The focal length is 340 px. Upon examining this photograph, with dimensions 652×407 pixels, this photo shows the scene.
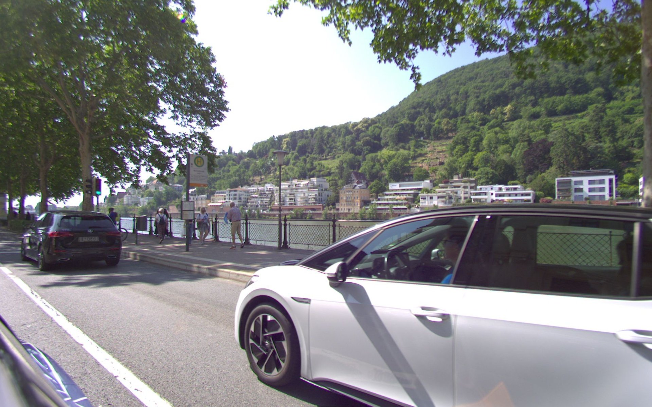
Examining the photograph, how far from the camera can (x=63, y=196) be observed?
43303mm

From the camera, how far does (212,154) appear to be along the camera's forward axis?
23.7 meters

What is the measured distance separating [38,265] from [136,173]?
17604mm

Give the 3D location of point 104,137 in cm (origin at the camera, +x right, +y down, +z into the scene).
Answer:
(-1617, -472, 2534)

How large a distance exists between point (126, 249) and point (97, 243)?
68 centimetres

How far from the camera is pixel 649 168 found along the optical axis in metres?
5.02

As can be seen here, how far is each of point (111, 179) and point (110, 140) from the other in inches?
152

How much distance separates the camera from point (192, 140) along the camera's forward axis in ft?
76.0

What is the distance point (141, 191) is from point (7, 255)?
479 inches

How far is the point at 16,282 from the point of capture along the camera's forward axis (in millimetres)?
7279

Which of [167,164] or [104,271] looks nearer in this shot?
[104,271]

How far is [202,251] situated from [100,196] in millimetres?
7822

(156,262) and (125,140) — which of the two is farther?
(125,140)

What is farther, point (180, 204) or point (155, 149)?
point (155, 149)

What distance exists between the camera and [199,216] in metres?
15.2

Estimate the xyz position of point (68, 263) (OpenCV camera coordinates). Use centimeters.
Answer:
(-598, 141, 803)

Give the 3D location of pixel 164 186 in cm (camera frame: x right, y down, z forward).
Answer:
(-1073, -110, 2325)

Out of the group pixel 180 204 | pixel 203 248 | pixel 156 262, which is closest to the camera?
pixel 156 262

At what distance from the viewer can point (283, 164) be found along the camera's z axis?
42.6 feet

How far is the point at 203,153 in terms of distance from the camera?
2305 centimetres

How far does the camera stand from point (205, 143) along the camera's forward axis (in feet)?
77.2

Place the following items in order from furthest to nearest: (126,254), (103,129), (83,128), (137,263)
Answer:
(103,129), (83,128), (137,263), (126,254)

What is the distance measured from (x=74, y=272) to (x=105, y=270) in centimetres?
74
